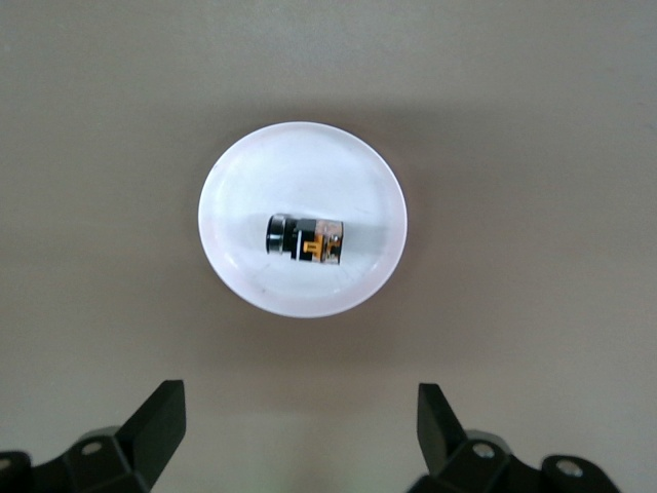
The plate at (309, 169) — how wide is it in reality?
A. 40.2 centimeters
B. 18.6 centimeters
C. 4.0 centimeters
D. 8.6 centimeters
B
